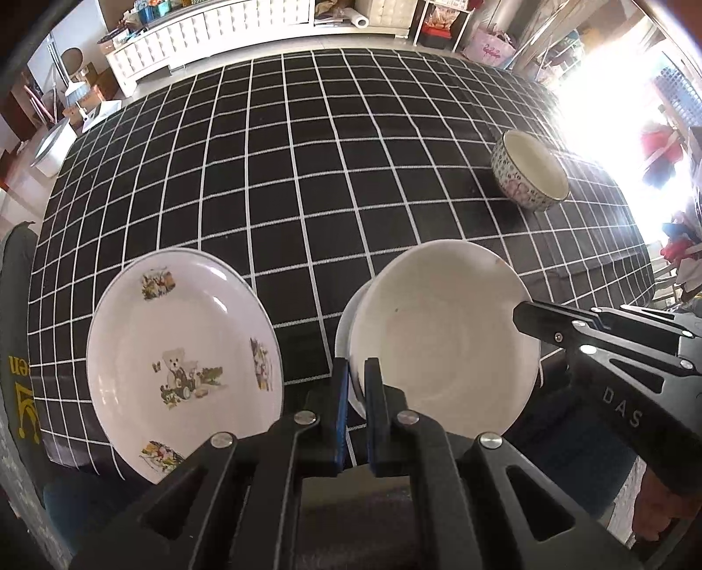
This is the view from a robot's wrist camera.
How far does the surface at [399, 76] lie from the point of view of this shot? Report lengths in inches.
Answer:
Somewhere near 12.2 in.
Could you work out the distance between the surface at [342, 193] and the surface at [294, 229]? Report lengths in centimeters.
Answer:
It's about 5.7 cm.
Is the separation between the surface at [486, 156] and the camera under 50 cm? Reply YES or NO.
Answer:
YES.
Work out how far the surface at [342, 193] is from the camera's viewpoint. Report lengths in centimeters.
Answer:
24.1 cm from the camera.
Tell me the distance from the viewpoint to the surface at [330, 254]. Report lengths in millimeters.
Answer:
Depth: 225 mm.
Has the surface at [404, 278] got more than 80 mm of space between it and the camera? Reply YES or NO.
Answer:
YES.
